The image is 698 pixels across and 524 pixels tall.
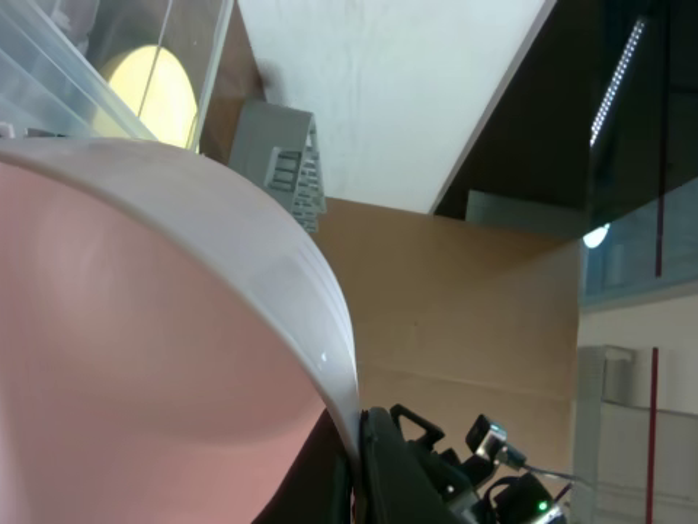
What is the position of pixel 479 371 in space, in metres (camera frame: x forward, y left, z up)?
(1.160, -0.320, -0.270)

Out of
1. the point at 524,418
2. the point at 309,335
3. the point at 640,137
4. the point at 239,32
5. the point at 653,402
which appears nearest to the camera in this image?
the point at 309,335

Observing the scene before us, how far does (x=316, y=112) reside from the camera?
81.3cm

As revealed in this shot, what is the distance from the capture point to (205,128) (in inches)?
21.61

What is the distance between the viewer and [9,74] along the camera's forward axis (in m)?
0.179

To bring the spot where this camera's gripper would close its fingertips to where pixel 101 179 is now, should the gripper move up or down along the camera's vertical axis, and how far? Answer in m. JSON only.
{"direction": "up", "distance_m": 0.046}

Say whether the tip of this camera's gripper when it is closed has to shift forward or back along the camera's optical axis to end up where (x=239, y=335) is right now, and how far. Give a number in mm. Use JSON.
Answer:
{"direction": "forward", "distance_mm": 35}

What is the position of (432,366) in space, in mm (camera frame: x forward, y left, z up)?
(1156, -204, -254)

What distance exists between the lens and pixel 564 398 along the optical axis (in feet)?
3.791

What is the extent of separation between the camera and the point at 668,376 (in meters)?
2.334

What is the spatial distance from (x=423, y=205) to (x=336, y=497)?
1.155m

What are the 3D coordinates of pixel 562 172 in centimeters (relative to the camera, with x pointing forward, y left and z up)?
(98.9, -44.7, 18.8)

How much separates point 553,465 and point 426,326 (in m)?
0.442

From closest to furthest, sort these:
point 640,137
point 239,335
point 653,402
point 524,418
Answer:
point 239,335 → point 640,137 → point 524,418 → point 653,402

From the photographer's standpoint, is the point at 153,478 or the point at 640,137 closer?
the point at 153,478

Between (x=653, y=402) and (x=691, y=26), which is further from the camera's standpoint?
(x=653, y=402)

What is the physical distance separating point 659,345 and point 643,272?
378 millimetres

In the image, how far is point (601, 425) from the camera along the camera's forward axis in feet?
9.347

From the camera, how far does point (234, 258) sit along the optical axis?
7.7 cm

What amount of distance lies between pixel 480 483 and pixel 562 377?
0.736 metres

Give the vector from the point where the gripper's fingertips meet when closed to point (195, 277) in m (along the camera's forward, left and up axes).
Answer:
(0.030, 0.040, 0.030)

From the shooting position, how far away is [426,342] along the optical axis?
1166 mm

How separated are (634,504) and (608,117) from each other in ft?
8.647

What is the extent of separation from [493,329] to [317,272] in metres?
1.153

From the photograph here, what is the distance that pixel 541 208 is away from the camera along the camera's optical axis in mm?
1234

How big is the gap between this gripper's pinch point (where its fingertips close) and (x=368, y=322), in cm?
108.1

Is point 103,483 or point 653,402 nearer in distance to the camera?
point 103,483
